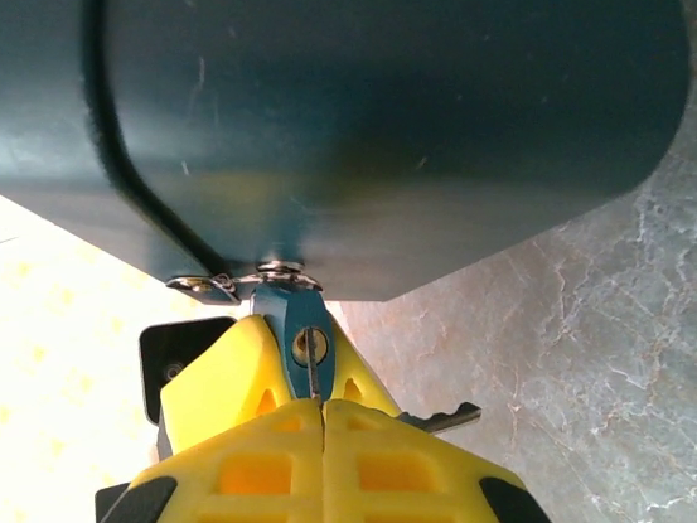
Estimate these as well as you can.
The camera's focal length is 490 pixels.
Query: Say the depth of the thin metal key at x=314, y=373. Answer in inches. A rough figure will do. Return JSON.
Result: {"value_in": 4}
